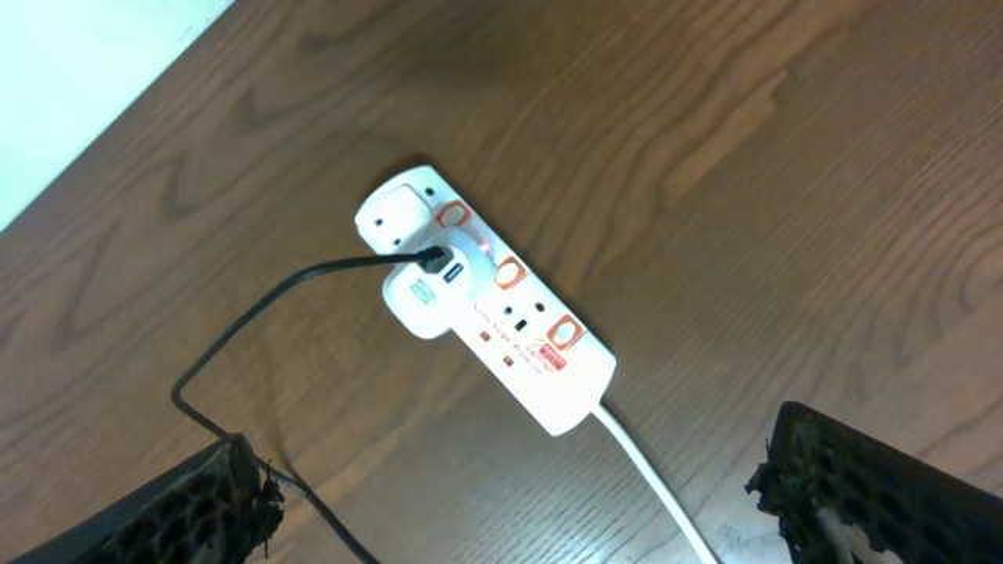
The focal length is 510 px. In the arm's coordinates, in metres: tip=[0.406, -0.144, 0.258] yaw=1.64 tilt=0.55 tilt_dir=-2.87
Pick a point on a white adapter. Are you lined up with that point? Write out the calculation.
White adapter: pixel (475, 292)
Where the gripper would land: (542, 373)
Gap right in the picture: about -0.040 m
Gap up in the picture: about 0.051 m
Picture right, in the arm's axes = (cos(yaw), sin(yaw)) = (cos(1.64), sin(1.64)) = (-0.069, 0.998)
Picture up, in the arm's axes = (-sin(yaw), cos(yaw)) = (-0.998, -0.069)
Move = gap right * picture right + gap up * picture up = -0.040 * (-0.069, 0.998) + 0.051 * (-0.998, -0.069) = (-0.048, -0.043) m
Goal = tip + move = (0.406, -0.144) + (-0.048, -0.043) = (0.358, -0.187) m
Length of the move = sqrt((-0.048)^2 + (-0.043)^2) = 0.064 m
Lined up (within 0.02 m)? 0.064 >= 0.02, so no
